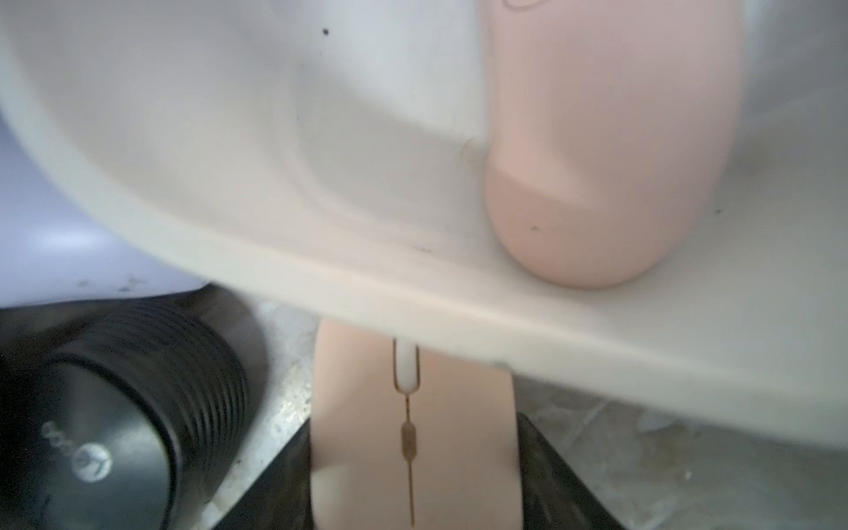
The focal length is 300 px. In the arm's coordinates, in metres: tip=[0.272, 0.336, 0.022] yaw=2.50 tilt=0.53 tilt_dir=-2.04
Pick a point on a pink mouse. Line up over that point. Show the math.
Pink mouse: pixel (414, 436)
Where the gripper would land: (418, 433)
Offset right in the picture: about 0.001 m
Offset up in the picture: about 0.009 m
Picture right, in the arm's axes = (cos(yaw), sin(yaw)) = (cos(2.50), sin(2.50)) = (-0.801, 0.598)
Picture up, in the arm's axes = (-sin(yaw), cos(yaw)) = (-0.598, -0.801)
Move = offset right * picture right + offset up * picture up = 0.001 * (-0.801, 0.598) + 0.009 * (-0.598, -0.801) = (-0.006, -0.007) m
Goal = tip + move = (0.272, 0.336) + (-0.006, -0.007) = (0.266, 0.329) m
Length of the move = sqrt((-0.006)^2 + (-0.007)^2) = 0.009 m
Lined up before moving (within 0.02 m)? 0.009 < 0.02, so yes
